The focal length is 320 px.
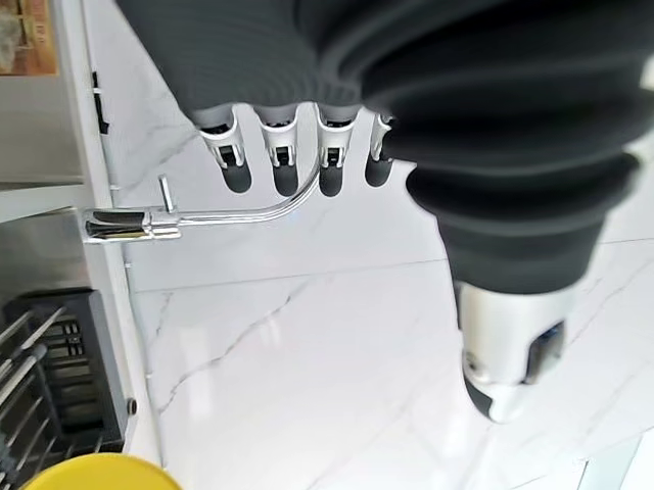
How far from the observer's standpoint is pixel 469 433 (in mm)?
926

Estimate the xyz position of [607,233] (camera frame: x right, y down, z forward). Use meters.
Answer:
(0.728, -0.079, 0.848)

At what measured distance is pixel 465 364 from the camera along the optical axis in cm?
8.5

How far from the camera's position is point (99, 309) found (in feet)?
1.243

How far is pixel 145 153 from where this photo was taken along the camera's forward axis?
0.478 metres

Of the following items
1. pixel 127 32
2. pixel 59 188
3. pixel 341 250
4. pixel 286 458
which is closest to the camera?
pixel 59 188

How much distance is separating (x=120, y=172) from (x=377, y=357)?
0.608m

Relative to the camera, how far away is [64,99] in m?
0.347

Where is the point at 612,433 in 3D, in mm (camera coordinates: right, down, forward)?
(1072, 657, 1214)

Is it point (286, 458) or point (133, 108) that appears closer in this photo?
point (133, 108)

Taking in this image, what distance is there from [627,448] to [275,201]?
1.669 metres

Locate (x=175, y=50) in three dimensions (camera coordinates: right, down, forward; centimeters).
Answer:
(-3.1, -4.1, 6.2)

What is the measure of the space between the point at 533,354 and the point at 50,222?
1.433 feet

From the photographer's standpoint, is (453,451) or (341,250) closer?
(341,250)

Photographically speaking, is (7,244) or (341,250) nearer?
(7,244)

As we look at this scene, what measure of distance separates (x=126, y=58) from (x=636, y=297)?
142.7 centimetres

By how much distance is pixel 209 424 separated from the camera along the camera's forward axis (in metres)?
0.641

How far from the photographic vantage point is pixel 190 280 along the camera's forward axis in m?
0.550

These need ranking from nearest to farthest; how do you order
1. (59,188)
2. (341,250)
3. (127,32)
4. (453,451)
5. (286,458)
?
(59,188) < (127,32) < (341,250) < (286,458) < (453,451)

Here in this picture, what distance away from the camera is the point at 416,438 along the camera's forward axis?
2.814 ft

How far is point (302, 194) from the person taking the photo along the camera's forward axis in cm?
50.3

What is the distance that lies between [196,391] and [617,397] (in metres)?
1.414
